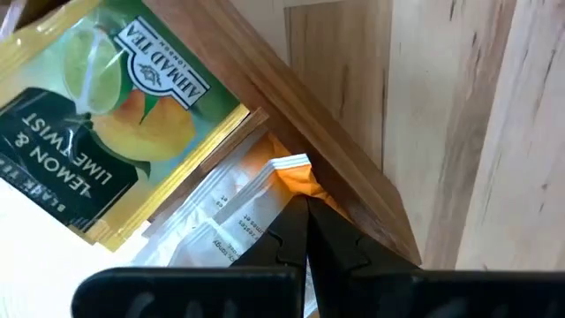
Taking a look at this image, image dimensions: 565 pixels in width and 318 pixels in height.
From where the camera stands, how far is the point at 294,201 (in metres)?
0.098

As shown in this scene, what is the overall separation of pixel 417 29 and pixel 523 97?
53 mm

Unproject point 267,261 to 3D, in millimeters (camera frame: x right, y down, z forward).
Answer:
(-4, 21, 60)

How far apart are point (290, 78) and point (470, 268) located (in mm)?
146

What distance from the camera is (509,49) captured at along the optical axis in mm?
110

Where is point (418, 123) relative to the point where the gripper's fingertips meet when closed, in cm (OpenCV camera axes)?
(5.0, -3.6, 2.0)

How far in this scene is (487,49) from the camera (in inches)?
4.40

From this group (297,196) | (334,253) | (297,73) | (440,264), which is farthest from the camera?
(440,264)

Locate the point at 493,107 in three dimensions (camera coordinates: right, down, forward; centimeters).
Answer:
(8.9, -2.3, 12.1)

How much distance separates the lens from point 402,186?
5.71 inches

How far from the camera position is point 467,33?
11.0 centimetres

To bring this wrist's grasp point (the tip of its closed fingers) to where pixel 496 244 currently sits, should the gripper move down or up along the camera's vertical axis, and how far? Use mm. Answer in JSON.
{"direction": "down", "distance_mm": 25}

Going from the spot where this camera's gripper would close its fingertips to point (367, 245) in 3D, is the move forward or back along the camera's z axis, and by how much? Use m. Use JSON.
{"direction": "back", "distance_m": 0.041}

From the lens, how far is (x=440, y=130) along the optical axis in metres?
0.129

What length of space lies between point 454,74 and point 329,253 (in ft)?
0.313

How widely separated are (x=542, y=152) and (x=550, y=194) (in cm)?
2.4

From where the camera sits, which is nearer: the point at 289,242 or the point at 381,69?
the point at 289,242

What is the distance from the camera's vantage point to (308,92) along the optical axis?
0.129 metres

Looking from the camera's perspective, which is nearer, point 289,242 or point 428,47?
point 289,242

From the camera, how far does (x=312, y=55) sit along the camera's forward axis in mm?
124

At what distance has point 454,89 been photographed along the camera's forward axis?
12.0 centimetres

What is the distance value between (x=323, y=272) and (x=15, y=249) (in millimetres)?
266

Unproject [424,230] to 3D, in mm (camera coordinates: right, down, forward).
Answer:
(76, 37, 155)

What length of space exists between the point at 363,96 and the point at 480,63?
47mm

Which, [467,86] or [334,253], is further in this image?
[467,86]

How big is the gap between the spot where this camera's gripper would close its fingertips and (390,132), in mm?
56

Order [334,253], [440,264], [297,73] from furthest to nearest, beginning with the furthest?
1. [440,264]
2. [297,73]
3. [334,253]
